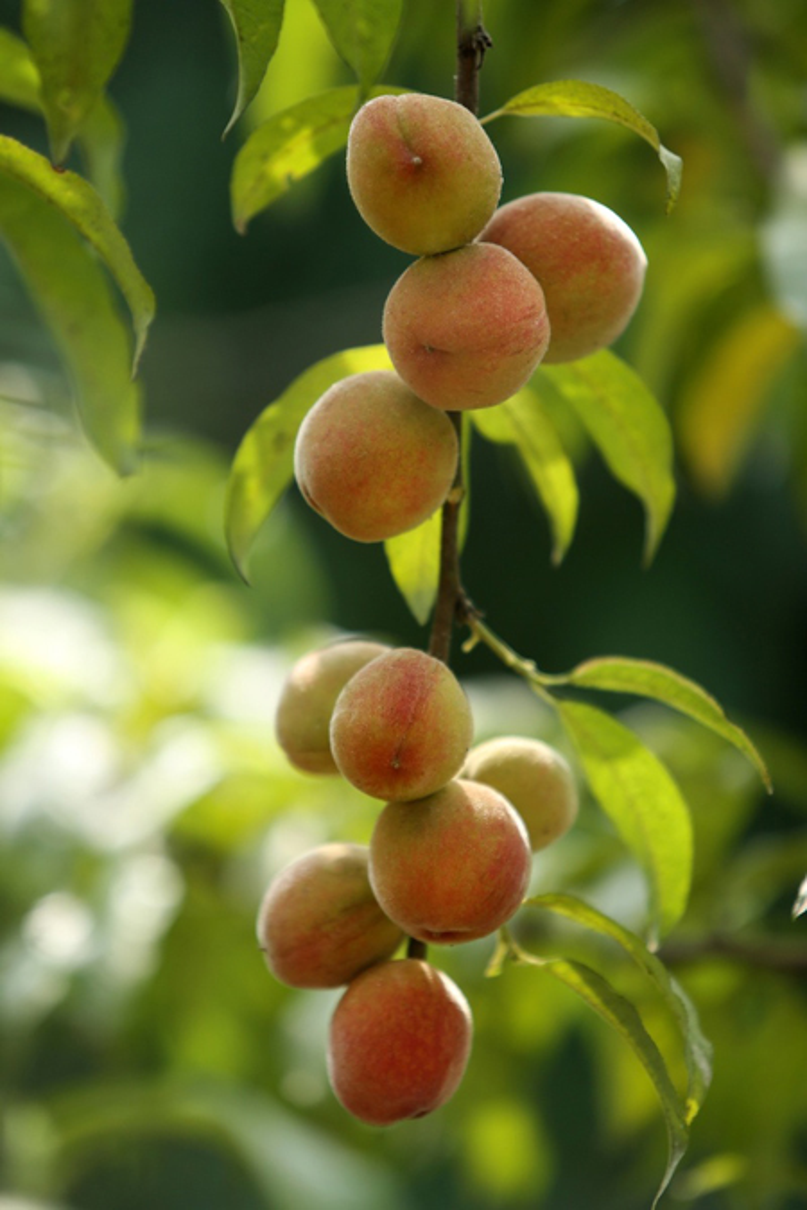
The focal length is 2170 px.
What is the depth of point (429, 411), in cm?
72.6
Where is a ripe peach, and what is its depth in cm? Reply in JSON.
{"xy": [375, 458], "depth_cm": 70.4}
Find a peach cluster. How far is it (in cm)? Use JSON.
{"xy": [402, 863], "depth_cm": 70.2}
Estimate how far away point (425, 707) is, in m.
0.697
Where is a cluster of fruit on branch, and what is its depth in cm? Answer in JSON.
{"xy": [416, 696], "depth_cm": 70.0}
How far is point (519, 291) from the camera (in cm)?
69.4
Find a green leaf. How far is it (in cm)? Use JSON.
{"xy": [637, 805], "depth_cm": 80.7}
